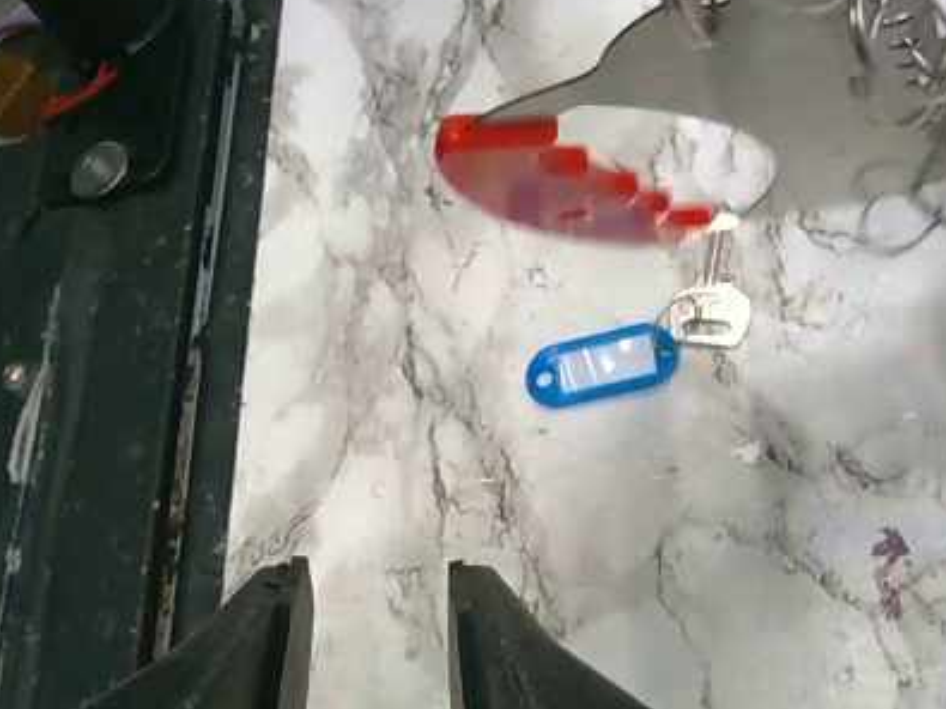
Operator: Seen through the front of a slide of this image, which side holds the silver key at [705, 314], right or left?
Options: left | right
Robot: right
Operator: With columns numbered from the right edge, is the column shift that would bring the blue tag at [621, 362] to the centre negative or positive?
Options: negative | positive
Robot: positive
